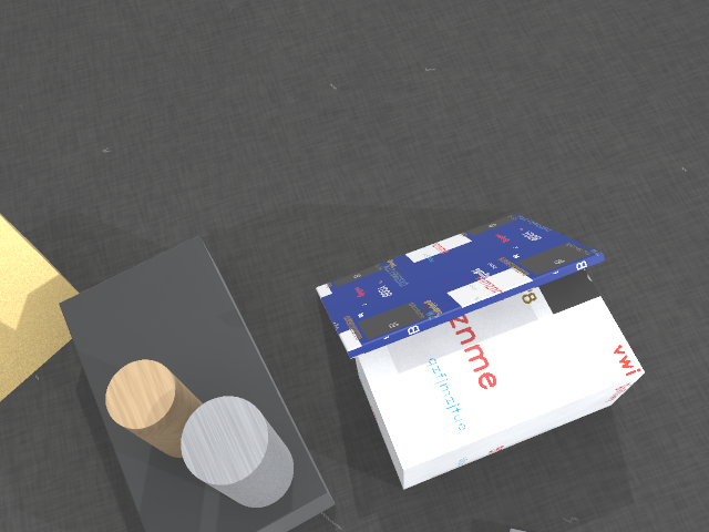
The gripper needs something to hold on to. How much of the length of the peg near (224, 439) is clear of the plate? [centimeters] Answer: 6
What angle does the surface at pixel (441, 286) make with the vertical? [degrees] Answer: 43
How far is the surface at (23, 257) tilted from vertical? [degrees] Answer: 30
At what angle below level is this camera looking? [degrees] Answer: 65
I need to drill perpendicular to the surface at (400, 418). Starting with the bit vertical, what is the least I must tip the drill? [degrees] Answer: 0
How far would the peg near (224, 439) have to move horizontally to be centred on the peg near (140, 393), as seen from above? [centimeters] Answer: 4
